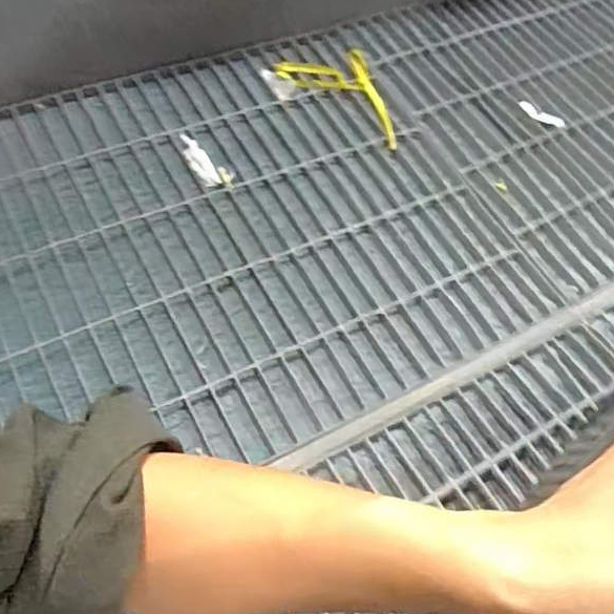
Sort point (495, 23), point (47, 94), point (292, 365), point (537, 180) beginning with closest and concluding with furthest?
point (292, 365) → point (47, 94) → point (537, 180) → point (495, 23)

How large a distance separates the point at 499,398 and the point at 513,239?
1.236 feet

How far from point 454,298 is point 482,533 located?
0.983 metres

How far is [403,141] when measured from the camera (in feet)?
4.628

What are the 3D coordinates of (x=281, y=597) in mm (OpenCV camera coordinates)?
(-11, 127, 271)

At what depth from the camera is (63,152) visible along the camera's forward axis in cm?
122.8

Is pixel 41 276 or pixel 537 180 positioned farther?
pixel 537 180

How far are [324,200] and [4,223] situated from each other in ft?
2.013

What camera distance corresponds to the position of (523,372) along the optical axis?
1.142 meters

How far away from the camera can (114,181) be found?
4.051ft

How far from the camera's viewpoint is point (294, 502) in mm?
271

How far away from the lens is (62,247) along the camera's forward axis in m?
1.114

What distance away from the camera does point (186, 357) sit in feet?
3.504

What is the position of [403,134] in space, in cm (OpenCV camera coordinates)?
(22.3, -39.7, 142.5)

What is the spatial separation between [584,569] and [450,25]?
1752 mm

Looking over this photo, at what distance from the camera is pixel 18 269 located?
109.3 centimetres

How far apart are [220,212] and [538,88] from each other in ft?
2.837

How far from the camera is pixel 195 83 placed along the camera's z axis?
1.377 metres

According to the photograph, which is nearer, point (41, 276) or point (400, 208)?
point (41, 276)

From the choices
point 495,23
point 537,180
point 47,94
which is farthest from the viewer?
point 495,23

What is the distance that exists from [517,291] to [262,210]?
55.0 centimetres

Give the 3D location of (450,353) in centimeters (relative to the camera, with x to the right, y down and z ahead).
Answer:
(26.6, 8.5, 114.4)

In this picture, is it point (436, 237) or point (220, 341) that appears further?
point (436, 237)
